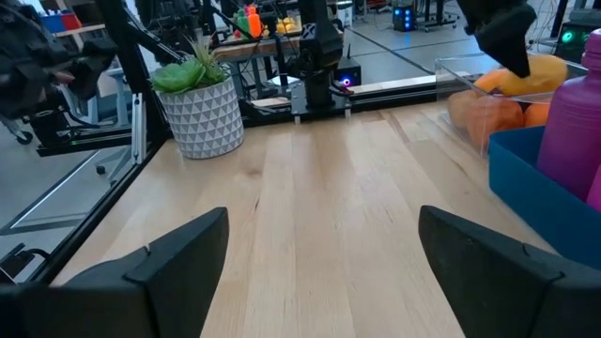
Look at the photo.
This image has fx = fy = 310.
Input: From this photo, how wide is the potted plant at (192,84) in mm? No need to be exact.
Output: 125
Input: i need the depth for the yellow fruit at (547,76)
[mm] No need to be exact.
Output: 425
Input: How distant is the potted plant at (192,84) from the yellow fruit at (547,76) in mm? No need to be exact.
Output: 533
